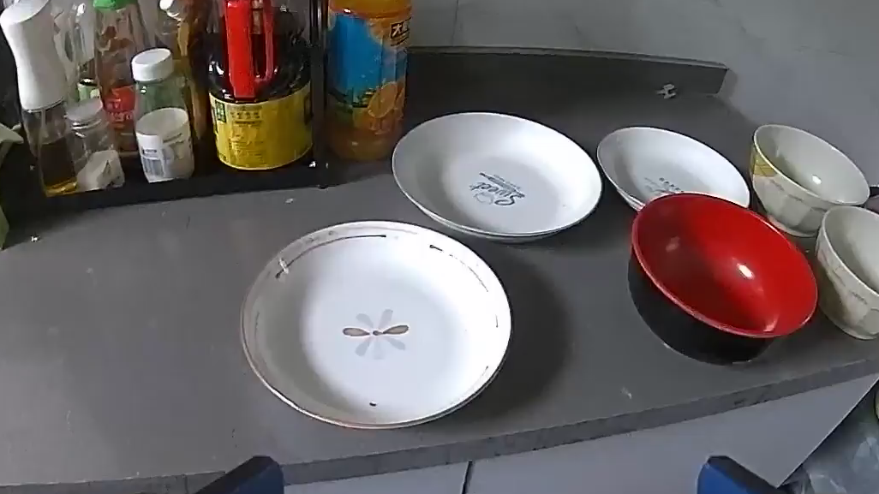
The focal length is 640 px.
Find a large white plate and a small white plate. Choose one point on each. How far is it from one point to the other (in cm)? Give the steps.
Large white plate: at (501, 177), depth: about 64.2 cm
Small white plate: at (368, 324), depth: about 48.6 cm
Gap in the image plane: about 17.9 cm
Depth gap = 64.2 - 48.6 = 15.6 cm
Total distance = sqrt(gap in the image plane^2 + depth gap^2) = sqrt(17.9^2 + 15.6^2) = 23.7 cm
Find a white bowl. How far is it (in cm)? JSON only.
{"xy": [792, 196], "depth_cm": 61.4}
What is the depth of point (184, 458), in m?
0.39
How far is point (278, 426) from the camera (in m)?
0.42
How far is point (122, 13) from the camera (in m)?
0.46
